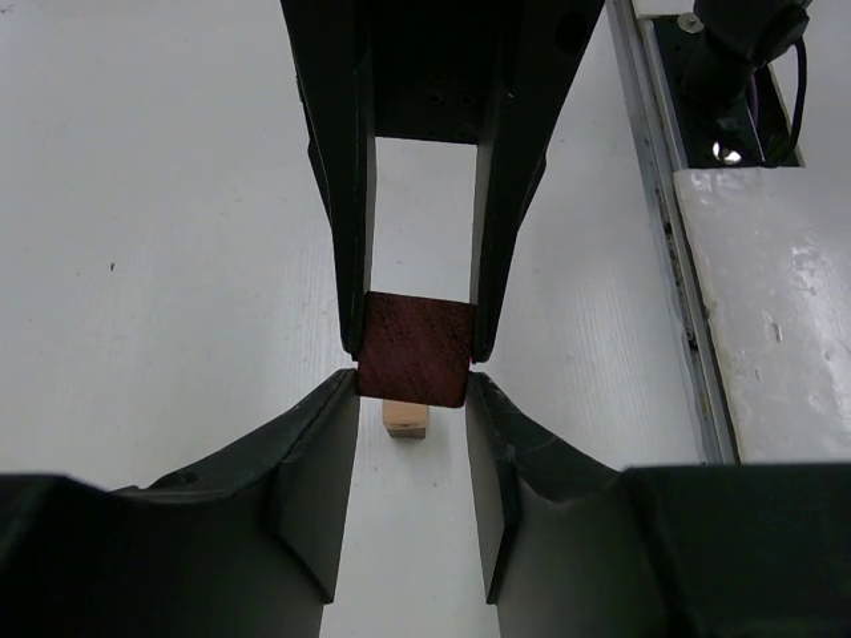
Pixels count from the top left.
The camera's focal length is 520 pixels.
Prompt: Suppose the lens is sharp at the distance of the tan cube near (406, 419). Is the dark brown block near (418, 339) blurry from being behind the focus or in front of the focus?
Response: in front of the focus

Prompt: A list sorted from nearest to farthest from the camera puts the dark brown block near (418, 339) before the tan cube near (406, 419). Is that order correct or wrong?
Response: correct

